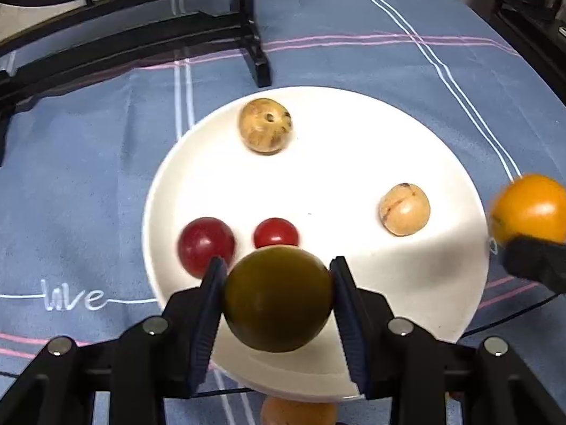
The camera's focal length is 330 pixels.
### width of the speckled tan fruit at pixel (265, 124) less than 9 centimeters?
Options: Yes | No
Yes

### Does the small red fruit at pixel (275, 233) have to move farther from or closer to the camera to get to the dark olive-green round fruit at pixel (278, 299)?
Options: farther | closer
closer

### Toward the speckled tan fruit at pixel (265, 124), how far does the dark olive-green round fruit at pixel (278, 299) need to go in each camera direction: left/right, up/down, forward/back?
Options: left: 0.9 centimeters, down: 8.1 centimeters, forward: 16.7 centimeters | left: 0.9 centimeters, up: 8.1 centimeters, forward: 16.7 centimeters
left: 0.9 centimeters, up: 8.1 centimeters, forward: 16.7 centimeters

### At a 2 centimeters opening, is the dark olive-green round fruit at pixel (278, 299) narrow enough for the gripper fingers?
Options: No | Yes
No

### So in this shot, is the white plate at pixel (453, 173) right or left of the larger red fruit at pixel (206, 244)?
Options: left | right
right

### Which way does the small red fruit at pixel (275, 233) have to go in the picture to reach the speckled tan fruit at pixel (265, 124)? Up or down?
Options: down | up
up

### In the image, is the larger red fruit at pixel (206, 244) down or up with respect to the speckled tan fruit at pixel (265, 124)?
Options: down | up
down

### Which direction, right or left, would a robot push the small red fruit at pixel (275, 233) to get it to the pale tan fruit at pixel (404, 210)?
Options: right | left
right

